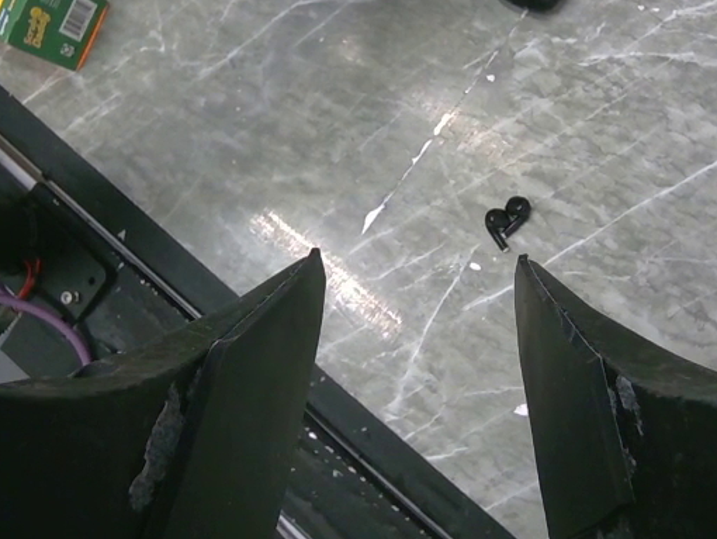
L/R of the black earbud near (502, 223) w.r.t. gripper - Right.
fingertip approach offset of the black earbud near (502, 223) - 16.3 cm.
